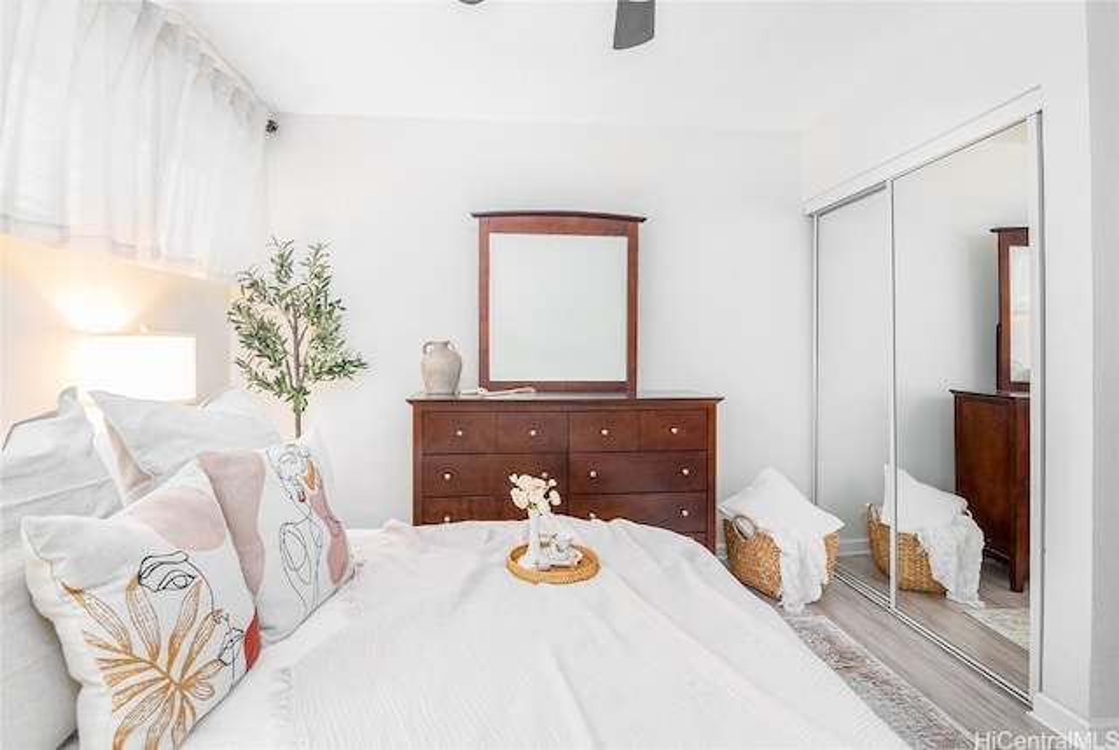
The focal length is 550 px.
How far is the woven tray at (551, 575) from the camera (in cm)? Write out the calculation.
Opposite edges: (505, 564), (600, 565)
Physical size ≈ 25.1 cm
Size in the image = √((600 − 505)² + (565 − 564)²) = 95 px
Depth = focal length × physical size ÷ size in the image = 550 × 25.1 ÷ 95 = 145.3 cm
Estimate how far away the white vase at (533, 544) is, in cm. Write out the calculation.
Opposite edges: (533, 509), (533, 572)
Physical size ≈ 17.4 cm
Size in the image = 572 − 509 = 63 px
Depth = focal length × physical size ÷ size in the image = 550 × 17.4 ÷ 63 = 151.9 cm
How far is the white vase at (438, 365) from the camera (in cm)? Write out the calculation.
Opposite edges: (441, 340), (441, 395)
Physical size ≈ 28.9 cm
Size in the image = 395 − 340 = 55 px
Depth = focal length × physical size ÷ size in the image = 550 × 28.9 ÷ 55 = 289.0 cm
